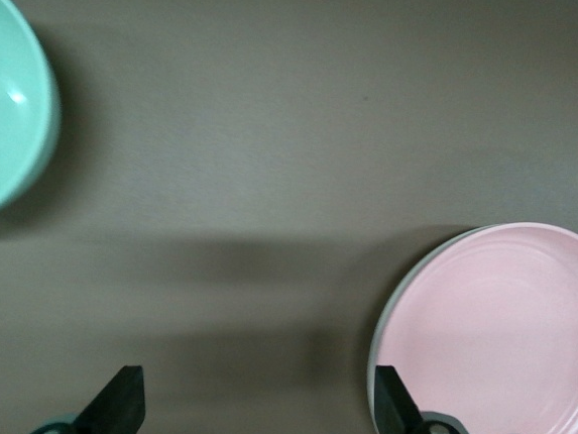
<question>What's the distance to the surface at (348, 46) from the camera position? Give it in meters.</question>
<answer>0.265 meters</answer>
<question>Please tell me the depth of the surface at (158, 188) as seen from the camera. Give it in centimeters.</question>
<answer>24.9 centimeters</answer>
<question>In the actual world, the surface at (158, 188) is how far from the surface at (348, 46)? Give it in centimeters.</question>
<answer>15.7 centimeters</answer>
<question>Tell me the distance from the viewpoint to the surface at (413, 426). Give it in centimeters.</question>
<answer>11.0 centimeters</answer>
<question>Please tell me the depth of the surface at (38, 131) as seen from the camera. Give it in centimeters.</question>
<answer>18.2 centimeters</answer>
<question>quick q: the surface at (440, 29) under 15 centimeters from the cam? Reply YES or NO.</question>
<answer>NO</answer>
